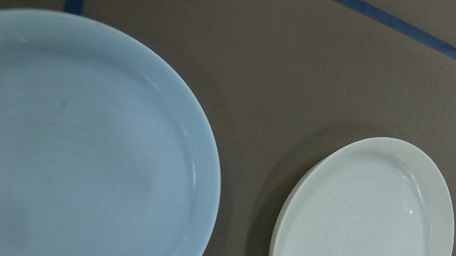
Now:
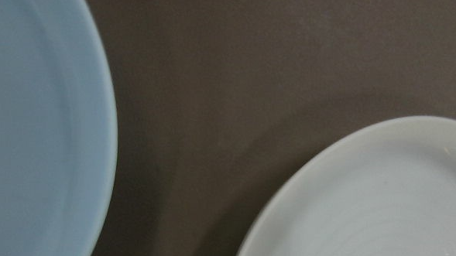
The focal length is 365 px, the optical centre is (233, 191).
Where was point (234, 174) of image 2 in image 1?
[269, 181]
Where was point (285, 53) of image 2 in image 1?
[291, 109]
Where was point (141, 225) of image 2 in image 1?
[223, 214]
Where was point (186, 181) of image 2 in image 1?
[245, 188]
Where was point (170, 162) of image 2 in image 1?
[236, 179]
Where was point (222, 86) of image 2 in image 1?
[260, 133]
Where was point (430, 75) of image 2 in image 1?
[375, 107]
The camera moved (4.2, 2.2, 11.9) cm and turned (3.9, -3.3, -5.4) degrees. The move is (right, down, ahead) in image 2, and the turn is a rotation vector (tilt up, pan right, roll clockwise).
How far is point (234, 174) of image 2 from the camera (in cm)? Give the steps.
In image 1: (269, 181)
Lens distortion: small
With the camera's turn undone = (269, 181) rotated by (-3.9, 3.3, 5.4) degrees = (290, 210)
Shift in x = 290 - 234 = 56 px
Pixels from centre = 290 - 233 = 57 px
Depth = (focal length · move right - pixels from centre · move ahead) / shift = (365 · 4.2 - 57 · 11.9) / 56 = (1533 - 678.3) / 56 = 854.7 / 56 = 15.3 cm
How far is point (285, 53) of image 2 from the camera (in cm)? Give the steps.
In image 1: (291, 109)
Lens distortion: small
With the camera's turn undone = (291, 109) rotated by (-3.9, 3.3, 5.4) degrees = (318, 141)
Shift in y = 141 - 53 = 88 px
Pixels from centre = 141 - 191 = -50 px
Depth = (focal length · move down - pixels from centre · move ahead) / shift = (365 · 2.2 - (-50) · 11.9) / 88 = (803 - (-595)) / 88 = 1398 / 88 = 15.9 cm
